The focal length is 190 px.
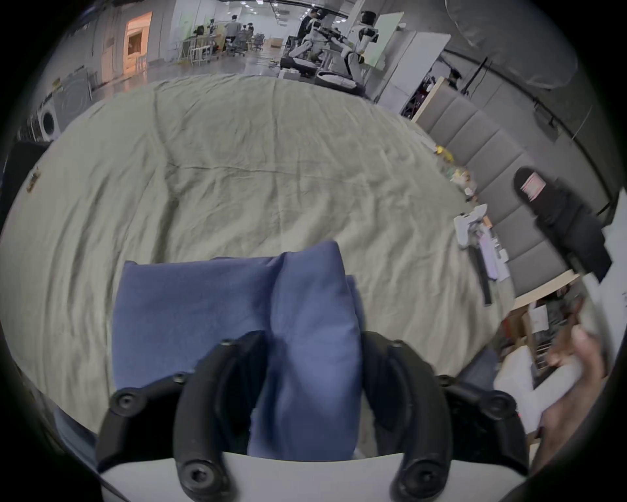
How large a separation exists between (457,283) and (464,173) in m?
0.555

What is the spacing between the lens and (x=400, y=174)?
413mm

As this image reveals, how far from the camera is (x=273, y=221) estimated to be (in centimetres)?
23.0

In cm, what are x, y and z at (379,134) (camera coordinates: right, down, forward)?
(21.8, -38.5, 50.9)

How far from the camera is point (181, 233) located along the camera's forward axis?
181 millimetres

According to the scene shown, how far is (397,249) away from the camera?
0.928ft

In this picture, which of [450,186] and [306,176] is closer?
[306,176]

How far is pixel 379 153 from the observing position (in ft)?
1.408

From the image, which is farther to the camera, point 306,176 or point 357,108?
point 357,108

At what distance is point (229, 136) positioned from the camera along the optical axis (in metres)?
0.283

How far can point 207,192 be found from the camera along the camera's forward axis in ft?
0.710

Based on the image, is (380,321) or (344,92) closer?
(380,321)

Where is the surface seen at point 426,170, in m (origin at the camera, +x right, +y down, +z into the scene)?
(0.367, -0.267, 0.498)

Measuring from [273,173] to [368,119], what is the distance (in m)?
0.551

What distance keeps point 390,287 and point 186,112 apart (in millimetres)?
565

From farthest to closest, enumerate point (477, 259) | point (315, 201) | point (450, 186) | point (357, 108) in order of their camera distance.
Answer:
point (357, 108) → point (450, 186) → point (477, 259) → point (315, 201)

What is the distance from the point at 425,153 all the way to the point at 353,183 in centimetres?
53.0

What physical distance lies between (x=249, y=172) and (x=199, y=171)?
3.04 inches

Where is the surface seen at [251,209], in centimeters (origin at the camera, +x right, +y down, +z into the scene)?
(-8.0, -5.5, 22.7)

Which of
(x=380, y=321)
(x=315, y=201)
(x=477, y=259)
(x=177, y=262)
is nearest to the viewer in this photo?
(x=177, y=262)

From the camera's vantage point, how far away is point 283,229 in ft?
0.753

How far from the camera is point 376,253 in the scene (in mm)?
262

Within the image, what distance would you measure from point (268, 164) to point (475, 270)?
0.529 meters
